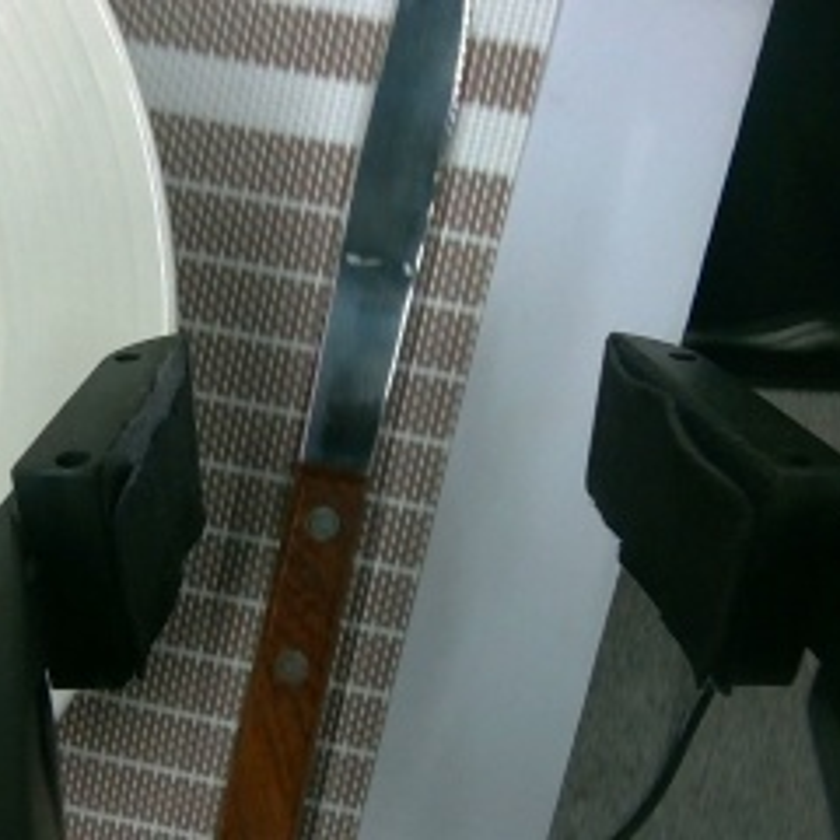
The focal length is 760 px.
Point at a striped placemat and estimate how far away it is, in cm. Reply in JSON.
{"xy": [257, 71], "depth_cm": 13.7}
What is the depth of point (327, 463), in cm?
14.1
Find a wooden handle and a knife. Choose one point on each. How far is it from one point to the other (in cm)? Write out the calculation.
Wooden handle: at (267, 768), depth ~ 14.7 cm
Knife: at (411, 117), depth ~ 13.4 cm
Gap across the image ~ 12.4 cm
Depth gap = 14.7 - 13.4 = 1.3 cm
Straight-line distance = sqrt(gap across the image**2 + depth gap**2) = sqrt(12.4**2 + 1.3**2) = 12.5 cm
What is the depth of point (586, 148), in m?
0.14
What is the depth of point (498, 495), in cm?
14.4
